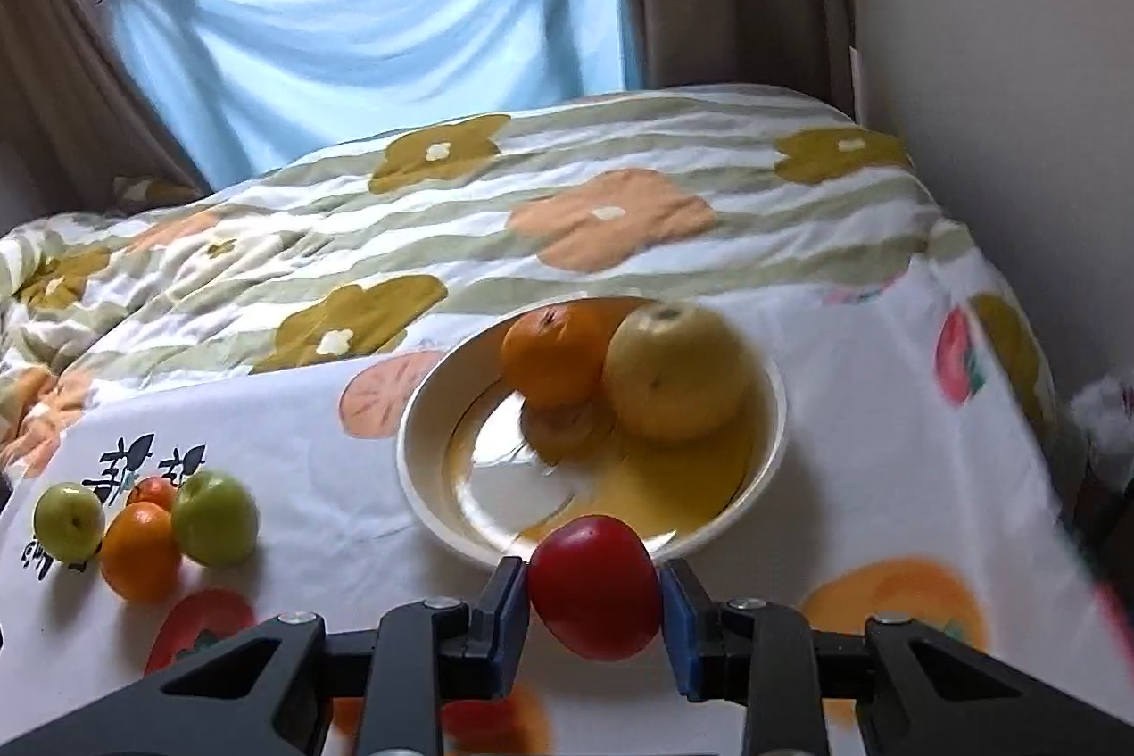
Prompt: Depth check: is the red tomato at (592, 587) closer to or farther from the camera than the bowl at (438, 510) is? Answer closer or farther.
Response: Closer.

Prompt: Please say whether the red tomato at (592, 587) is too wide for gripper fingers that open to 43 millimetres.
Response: No.

